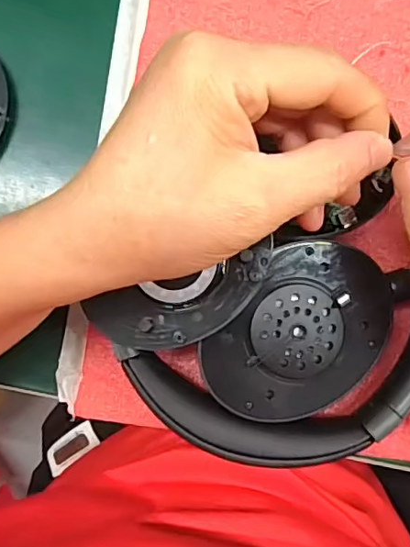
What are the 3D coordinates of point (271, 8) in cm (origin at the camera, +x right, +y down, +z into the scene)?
(3.4, -13.2, 26.2)

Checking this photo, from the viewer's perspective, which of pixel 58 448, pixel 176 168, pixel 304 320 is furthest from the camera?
pixel 58 448

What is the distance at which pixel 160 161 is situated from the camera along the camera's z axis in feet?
0.510

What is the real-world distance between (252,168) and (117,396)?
145 millimetres

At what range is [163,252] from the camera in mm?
167

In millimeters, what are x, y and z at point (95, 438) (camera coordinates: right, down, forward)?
(-96, 146, 471)

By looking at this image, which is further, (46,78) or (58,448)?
(58,448)

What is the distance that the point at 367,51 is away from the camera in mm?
259

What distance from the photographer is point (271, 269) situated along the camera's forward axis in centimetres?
22.8

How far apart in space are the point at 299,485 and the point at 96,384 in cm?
20.3

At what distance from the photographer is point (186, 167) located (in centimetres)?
15.5

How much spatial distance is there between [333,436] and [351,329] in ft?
0.158

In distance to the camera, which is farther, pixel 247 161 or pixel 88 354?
pixel 88 354

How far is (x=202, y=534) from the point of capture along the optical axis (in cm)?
27.6

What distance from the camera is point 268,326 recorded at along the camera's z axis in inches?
8.96

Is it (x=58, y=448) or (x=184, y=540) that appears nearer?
(x=184, y=540)

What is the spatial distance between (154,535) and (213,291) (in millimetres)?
134

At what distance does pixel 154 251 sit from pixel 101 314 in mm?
72

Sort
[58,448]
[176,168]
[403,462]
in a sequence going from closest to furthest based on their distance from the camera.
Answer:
[176,168], [403,462], [58,448]

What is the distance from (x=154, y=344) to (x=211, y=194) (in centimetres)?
9.0

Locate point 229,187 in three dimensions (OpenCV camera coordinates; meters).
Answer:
(0.008, -0.026, 0.158)

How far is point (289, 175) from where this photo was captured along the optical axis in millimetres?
163

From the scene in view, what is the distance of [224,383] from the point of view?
0.229 meters
